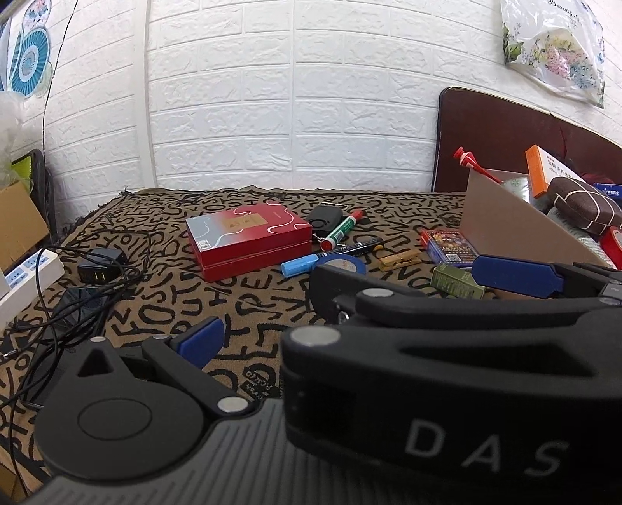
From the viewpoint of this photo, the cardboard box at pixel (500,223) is 276 mm away.
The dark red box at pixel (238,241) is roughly 135 mm across.
